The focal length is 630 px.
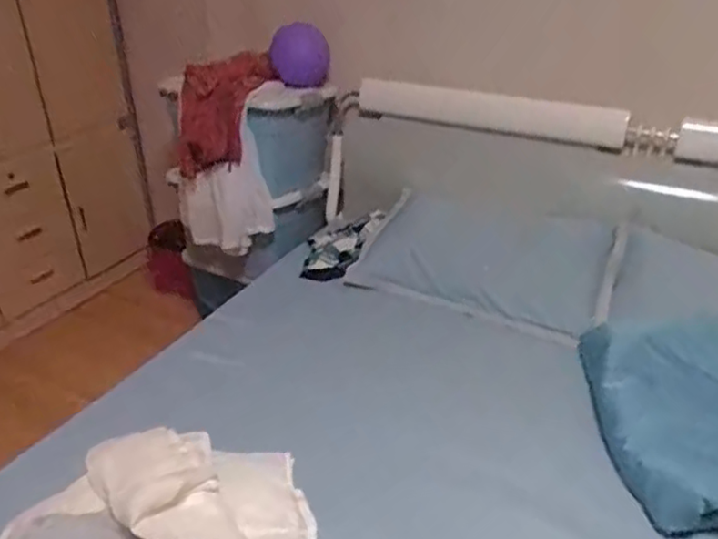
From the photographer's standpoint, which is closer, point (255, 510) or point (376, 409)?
point (255, 510)

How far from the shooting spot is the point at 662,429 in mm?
1201

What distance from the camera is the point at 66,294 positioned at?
7.915 ft

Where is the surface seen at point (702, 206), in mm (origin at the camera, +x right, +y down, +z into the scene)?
(920, -170, 1689)

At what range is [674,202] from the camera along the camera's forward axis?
5.596 ft

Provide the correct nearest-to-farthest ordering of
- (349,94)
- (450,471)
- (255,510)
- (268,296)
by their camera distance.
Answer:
(255,510), (450,471), (268,296), (349,94)

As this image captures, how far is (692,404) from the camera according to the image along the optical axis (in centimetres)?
122.6

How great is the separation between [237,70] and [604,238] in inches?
42.98

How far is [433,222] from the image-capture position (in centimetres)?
180.9

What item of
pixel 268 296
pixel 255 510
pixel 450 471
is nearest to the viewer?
pixel 255 510

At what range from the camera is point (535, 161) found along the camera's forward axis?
1.726 m

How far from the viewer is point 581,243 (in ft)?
5.602

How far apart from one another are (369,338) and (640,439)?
2.375ft

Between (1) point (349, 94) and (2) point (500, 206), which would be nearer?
(2) point (500, 206)

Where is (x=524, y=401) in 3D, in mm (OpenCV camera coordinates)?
(420, 333, 1596)

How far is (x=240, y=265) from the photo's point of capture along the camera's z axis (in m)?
2.110

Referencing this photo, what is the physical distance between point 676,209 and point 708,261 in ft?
0.529

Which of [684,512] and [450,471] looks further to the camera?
[450,471]

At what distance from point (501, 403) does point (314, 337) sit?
0.519 meters

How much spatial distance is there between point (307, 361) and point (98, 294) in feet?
4.029

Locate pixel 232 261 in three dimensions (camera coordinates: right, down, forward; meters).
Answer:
(-0.427, -0.026, 2.129)

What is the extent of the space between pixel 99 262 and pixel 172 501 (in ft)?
5.430

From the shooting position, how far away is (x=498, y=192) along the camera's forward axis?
1.785m
